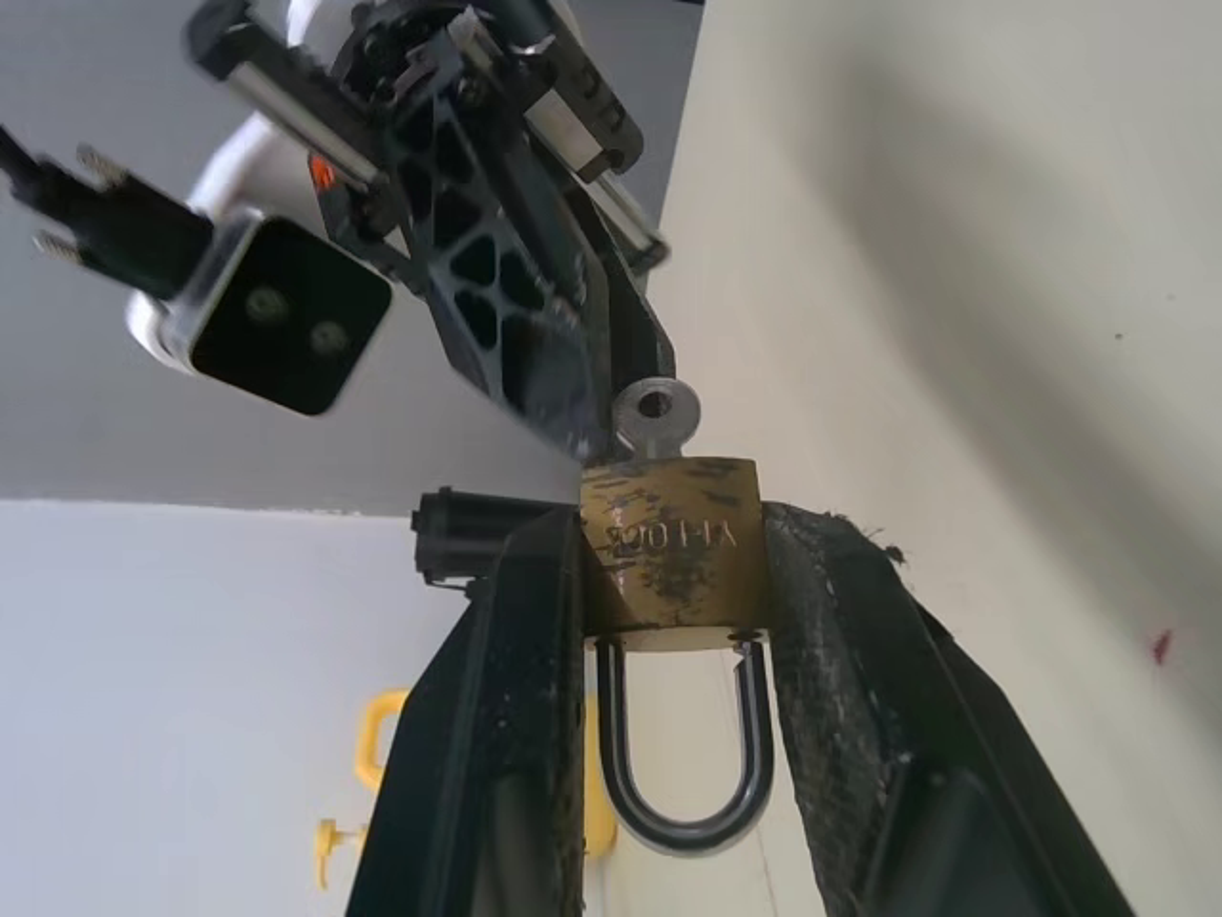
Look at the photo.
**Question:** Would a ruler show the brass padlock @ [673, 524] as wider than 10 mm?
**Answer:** Yes

